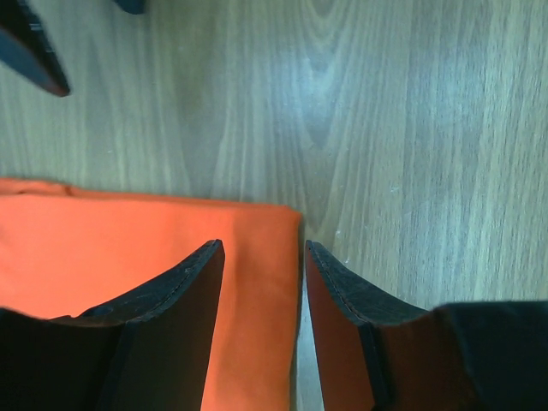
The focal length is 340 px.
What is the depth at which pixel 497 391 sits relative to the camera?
29 millimetres

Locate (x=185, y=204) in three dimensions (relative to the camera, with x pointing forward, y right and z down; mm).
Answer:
(183, -50, -3)

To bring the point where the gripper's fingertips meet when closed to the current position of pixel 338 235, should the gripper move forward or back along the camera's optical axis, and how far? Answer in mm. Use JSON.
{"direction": "forward", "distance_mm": 31}

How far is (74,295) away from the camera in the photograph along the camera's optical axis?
7.61 inches

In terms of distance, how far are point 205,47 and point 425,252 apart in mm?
160

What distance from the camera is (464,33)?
0.155 m

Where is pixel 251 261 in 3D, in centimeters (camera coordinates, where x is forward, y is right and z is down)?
(17.4, -1.3, 2.7)

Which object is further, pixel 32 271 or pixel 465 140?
pixel 32 271

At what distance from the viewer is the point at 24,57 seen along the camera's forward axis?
12.0 centimetres

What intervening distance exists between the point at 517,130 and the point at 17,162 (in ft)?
0.954

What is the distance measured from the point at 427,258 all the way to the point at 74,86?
0.226 meters

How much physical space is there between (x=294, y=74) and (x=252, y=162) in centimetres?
5.1

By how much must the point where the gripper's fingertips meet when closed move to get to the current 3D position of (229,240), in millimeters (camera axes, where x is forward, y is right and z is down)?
(24, -18, -1)

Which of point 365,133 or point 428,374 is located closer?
point 428,374

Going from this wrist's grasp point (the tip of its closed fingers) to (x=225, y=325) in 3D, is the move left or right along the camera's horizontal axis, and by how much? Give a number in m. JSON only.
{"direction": "left", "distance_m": 0.022}

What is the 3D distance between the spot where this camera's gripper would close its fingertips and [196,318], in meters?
0.052

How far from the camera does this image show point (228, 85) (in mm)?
182

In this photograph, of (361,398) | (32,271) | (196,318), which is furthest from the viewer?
(32,271)

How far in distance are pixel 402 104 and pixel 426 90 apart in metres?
0.013

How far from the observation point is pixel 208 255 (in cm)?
12.3

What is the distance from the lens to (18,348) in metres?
0.038

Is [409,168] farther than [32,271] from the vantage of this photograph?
No

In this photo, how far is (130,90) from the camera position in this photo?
0.637 feet

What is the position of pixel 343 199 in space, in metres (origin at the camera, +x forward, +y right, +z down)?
(0.177, 0.036, -0.005)

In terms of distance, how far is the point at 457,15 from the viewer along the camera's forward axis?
0.154 m

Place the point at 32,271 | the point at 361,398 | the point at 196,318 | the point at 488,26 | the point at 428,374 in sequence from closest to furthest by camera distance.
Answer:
the point at 428,374, the point at 361,398, the point at 196,318, the point at 488,26, the point at 32,271

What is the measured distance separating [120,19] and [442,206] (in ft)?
0.671
